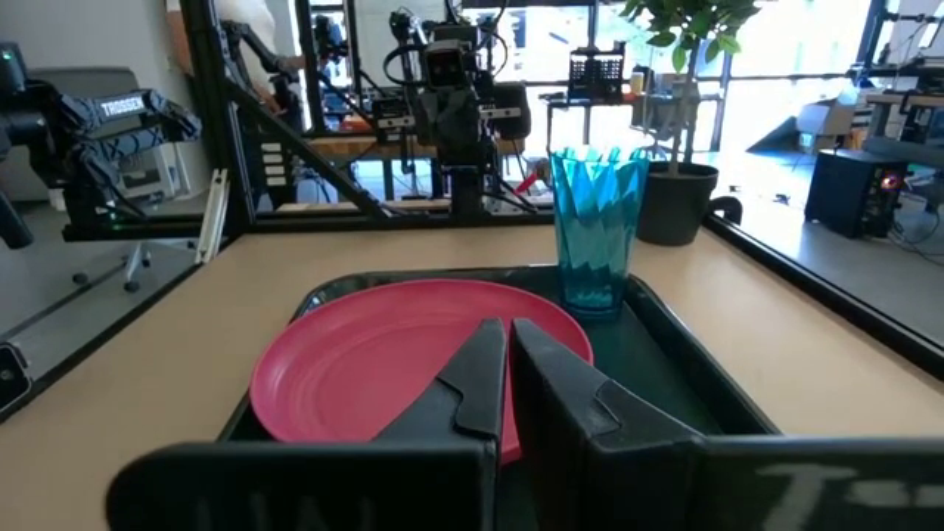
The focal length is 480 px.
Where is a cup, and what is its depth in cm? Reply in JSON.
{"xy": [598, 176], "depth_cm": 42.4}
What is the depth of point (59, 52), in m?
3.427
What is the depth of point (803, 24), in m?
4.691
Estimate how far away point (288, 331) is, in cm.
39.6
